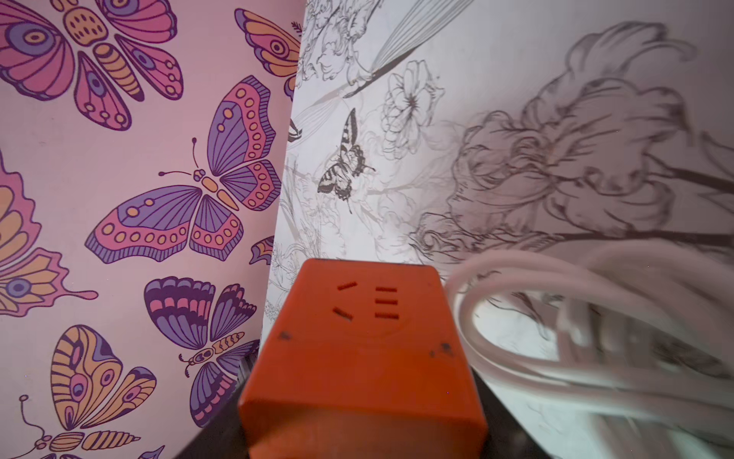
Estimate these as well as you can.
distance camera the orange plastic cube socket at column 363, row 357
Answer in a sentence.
The z-distance from the camera to the orange plastic cube socket at column 363, row 357 is 70 millimeters.
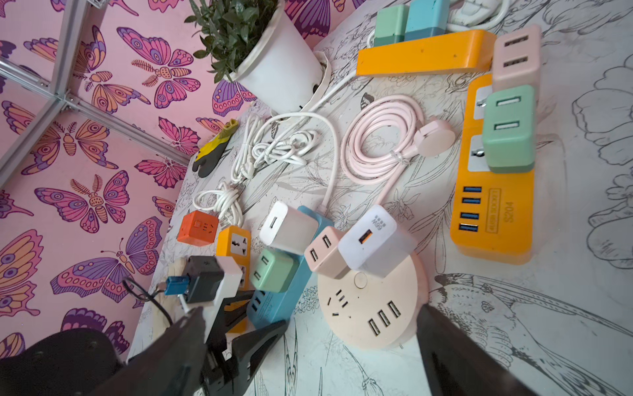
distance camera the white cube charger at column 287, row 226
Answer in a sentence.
The z-distance from the camera to the white cube charger at column 287, row 226 is 242 millimeters.
